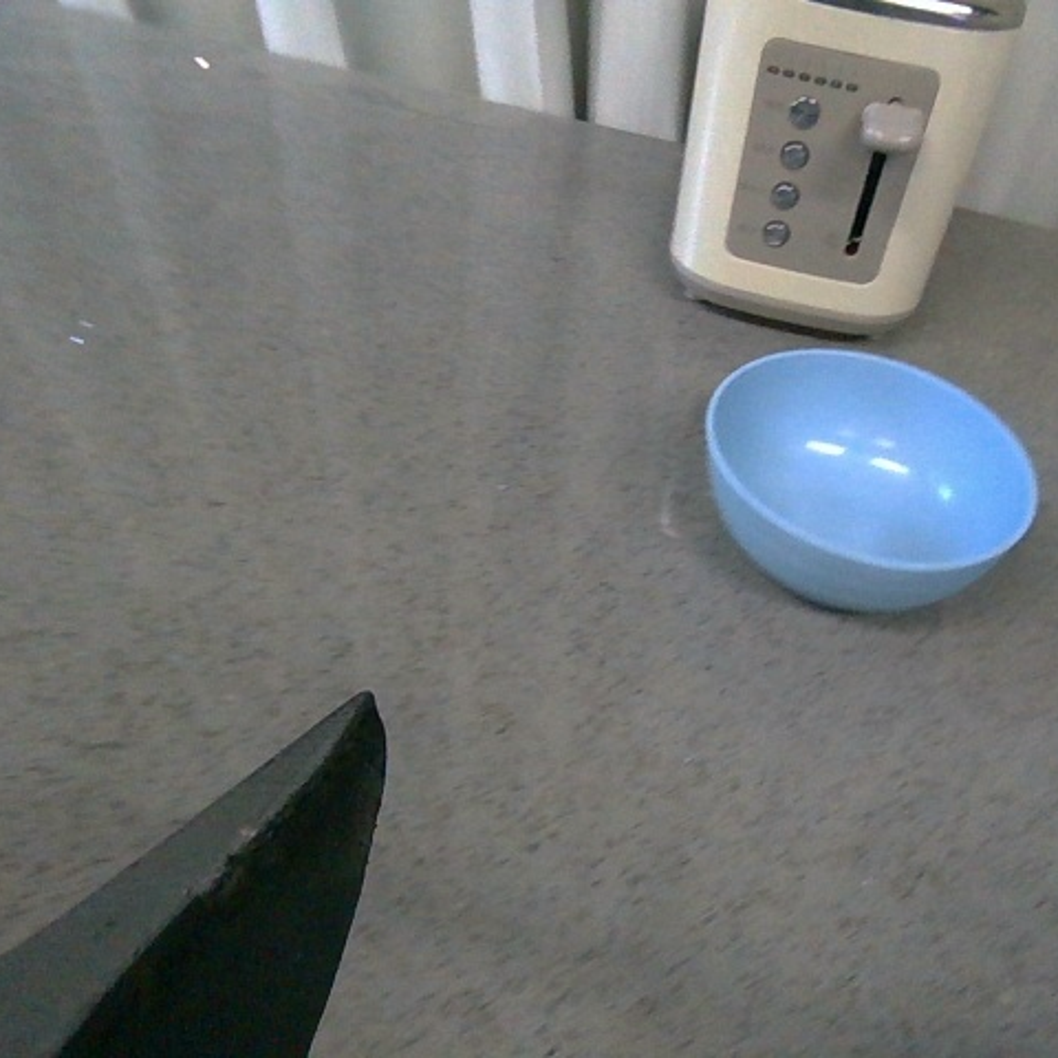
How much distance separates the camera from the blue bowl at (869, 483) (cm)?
40.7 cm
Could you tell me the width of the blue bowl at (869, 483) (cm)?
13.1 cm
